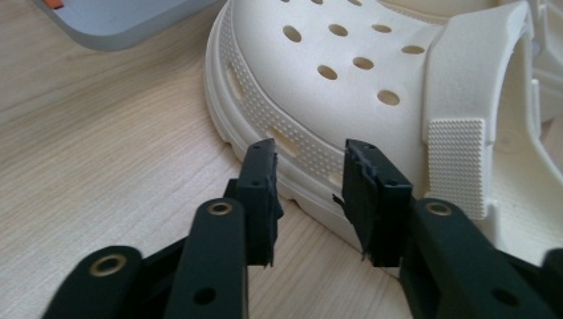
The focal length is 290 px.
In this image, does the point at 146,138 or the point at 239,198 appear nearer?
the point at 239,198

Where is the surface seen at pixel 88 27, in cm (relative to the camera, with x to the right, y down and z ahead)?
(-10.9, -7.4, 16.1)

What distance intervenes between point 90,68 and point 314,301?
0.177 meters

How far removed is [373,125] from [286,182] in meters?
0.056

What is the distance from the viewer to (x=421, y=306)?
0.065m

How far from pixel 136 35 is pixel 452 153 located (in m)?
0.181

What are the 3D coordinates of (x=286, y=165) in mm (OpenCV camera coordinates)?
(2, 3, 139)

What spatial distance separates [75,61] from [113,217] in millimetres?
94

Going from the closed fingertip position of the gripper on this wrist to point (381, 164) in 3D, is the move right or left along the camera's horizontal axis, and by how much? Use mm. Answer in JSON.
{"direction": "right", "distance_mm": 20}

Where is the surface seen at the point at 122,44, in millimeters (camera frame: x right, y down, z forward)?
(-95, -69, 171)

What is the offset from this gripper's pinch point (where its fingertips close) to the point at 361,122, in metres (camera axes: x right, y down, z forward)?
(0.022, -0.017, 0.003)

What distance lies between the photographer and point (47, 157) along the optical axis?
5.48 inches

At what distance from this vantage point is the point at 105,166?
0.145 metres

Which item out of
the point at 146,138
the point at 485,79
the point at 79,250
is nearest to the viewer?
the point at 485,79

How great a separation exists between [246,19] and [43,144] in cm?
11.7

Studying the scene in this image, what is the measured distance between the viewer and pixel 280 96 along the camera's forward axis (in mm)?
131

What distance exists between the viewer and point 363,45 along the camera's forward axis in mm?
143

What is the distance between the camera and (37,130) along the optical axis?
14.3 cm

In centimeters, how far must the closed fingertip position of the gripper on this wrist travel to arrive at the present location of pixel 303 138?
2.3

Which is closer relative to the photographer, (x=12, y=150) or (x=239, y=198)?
(x=239, y=198)

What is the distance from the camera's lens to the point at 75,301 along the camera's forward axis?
50 mm

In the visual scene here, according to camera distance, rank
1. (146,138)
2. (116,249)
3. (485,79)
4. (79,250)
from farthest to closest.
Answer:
(146,138)
(79,250)
(485,79)
(116,249)

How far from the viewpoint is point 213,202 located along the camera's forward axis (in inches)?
2.98

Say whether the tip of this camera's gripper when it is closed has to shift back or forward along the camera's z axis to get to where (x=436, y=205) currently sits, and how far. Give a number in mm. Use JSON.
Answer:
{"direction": "back", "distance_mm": 38}

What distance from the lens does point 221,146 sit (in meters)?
0.166

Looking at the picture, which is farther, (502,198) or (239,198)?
(502,198)

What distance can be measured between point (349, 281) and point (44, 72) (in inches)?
7.89
